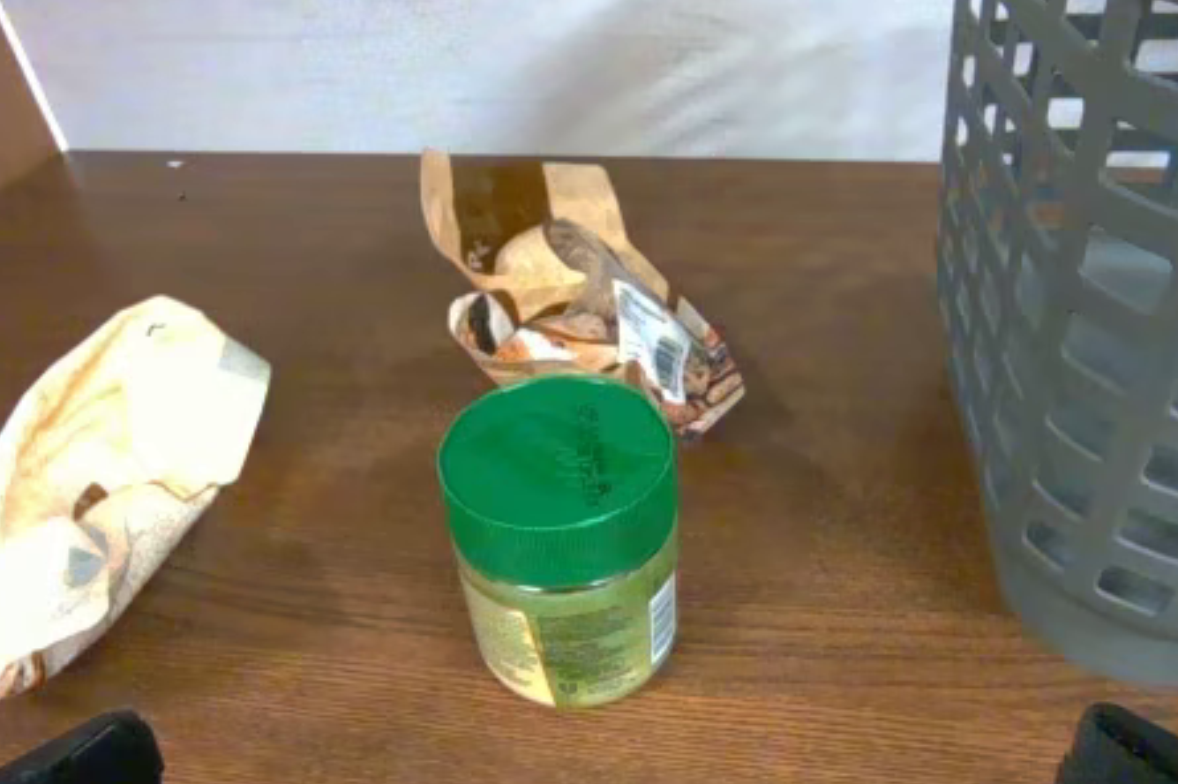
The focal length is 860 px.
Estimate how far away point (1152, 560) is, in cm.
22.2
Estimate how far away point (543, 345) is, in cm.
32.7
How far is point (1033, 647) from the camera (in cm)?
28.3
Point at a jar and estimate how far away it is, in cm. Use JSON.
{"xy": [559, 546], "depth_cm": 21.9}
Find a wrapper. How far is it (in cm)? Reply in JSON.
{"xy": [575, 282], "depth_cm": 38.3}
